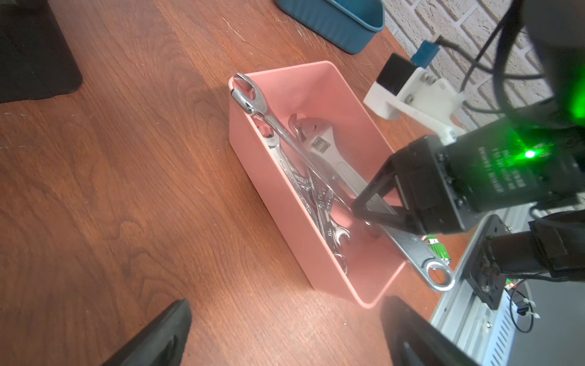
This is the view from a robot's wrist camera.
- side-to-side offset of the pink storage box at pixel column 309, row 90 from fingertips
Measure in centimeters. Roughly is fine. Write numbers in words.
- Right by three centimetres
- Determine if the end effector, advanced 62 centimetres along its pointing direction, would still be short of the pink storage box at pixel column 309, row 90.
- No
